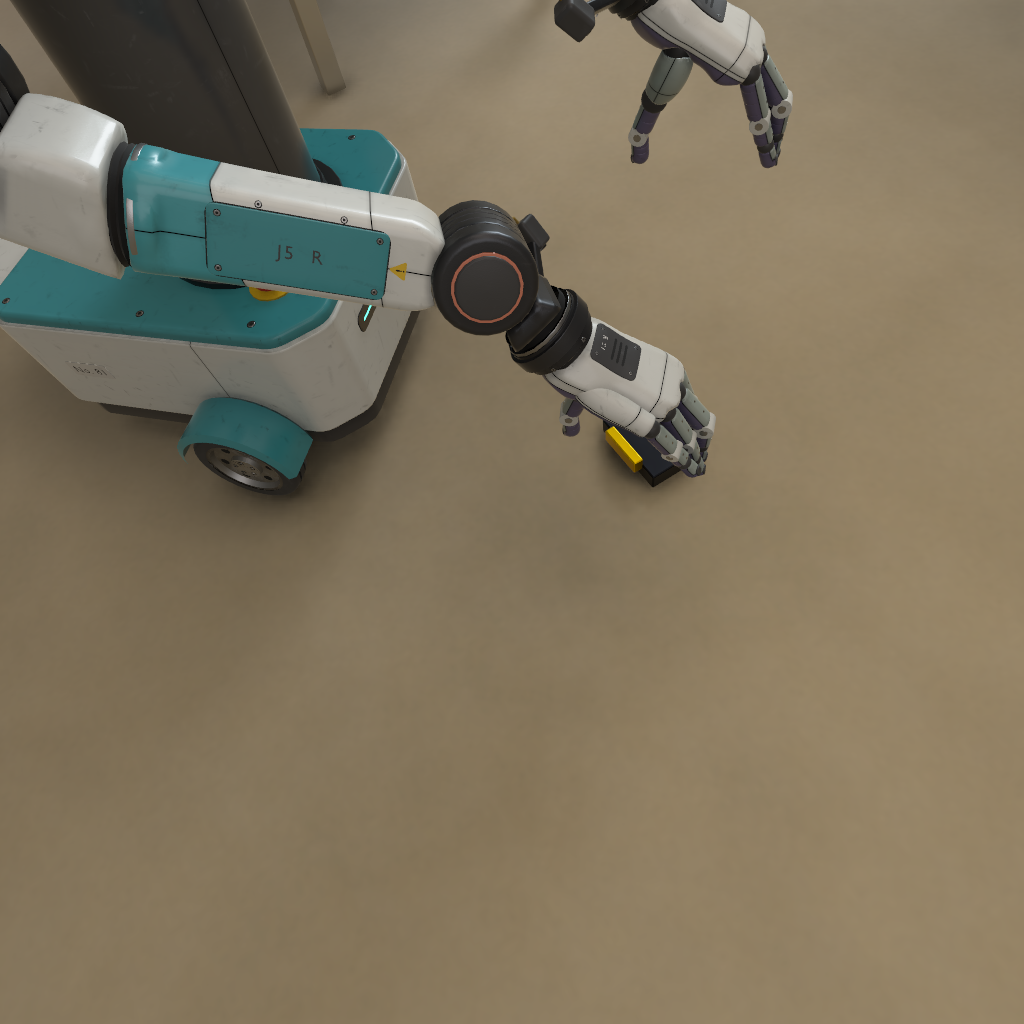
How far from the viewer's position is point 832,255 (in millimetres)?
888

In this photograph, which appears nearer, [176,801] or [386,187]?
[176,801]

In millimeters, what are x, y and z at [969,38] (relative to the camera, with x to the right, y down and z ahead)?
(687, -711, 1058)

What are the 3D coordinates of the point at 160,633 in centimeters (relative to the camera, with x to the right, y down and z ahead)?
(-38.0, 13.1, 76.2)

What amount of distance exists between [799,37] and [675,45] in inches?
30.35

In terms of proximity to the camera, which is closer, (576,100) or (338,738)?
(338,738)

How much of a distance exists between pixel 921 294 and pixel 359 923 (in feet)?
2.955

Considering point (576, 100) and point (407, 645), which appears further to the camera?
point (576, 100)

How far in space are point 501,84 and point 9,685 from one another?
1.117 meters

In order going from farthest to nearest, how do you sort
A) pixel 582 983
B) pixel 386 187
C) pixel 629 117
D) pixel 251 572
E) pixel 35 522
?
pixel 629 117 > pixel 35 522 > pixel 251 572 > pixel 386 187 > pixel 582 983

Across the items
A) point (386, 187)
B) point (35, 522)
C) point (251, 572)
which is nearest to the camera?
point (386, 187)

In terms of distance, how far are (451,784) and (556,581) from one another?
22.0cm

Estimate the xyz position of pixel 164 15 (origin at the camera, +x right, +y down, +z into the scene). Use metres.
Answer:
(-0.249, -0.356, 0.505)

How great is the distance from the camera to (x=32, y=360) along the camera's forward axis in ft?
3.290

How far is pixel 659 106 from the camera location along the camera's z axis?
1.947 feet

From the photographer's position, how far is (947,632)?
648mm

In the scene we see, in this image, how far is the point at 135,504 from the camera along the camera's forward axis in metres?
0.852

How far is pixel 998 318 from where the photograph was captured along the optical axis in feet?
2.649

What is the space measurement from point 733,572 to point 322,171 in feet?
1.957

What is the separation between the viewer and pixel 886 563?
687mm

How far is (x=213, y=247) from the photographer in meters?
0.414

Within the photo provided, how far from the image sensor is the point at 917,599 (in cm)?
66.6

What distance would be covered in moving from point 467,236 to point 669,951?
0.556 metres
